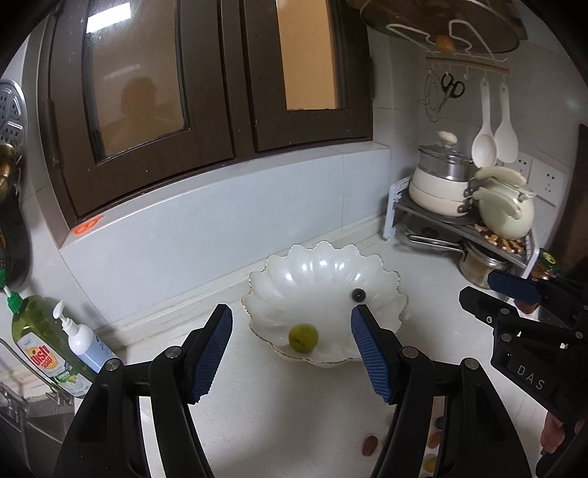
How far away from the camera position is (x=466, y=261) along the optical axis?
432mm

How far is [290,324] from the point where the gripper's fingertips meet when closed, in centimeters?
28.4

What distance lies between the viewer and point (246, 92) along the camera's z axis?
346 millimetres

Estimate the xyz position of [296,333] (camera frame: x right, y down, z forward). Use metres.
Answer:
(0.007, 0.129, 0.332)

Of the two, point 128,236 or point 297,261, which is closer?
point 128,236

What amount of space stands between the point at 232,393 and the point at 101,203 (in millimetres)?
399

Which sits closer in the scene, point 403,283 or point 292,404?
point 292,404

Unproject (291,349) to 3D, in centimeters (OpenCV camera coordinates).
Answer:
(0.1, 15.6, 33.1)

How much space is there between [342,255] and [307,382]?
27.2 centimetres

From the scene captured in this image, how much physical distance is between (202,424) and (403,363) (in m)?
0.34

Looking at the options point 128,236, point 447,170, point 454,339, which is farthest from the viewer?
point 447,170

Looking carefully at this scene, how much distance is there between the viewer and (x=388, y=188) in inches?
23.54

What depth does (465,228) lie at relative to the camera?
15.75 inches

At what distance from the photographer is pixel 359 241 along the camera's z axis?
23.84 inches

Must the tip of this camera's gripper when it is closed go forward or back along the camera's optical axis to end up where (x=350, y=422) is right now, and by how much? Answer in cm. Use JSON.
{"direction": "forward", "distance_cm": 11.5}

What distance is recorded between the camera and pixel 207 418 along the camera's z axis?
0.26 meters

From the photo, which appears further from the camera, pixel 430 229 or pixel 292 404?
pixel 430 229

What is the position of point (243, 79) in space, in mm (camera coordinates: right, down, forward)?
(-90, -318, 330)

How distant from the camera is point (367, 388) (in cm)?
28.7

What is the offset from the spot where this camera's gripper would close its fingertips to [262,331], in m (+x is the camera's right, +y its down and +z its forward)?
(-0.045, 0.096, 0.212)

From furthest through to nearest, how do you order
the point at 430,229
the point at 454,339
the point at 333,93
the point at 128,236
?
the point at 430,229, the point at 333,93, the point at 454,339, the point at 128,236

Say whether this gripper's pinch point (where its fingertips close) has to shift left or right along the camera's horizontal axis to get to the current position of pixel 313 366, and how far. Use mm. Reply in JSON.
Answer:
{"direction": "right", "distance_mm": 36}

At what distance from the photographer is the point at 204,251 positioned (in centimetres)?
39.2

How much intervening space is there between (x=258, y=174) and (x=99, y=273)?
339 millimetres

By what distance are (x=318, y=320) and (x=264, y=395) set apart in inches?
6.66

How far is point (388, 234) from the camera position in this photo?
0.57 m

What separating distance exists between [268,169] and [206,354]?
35.6cm
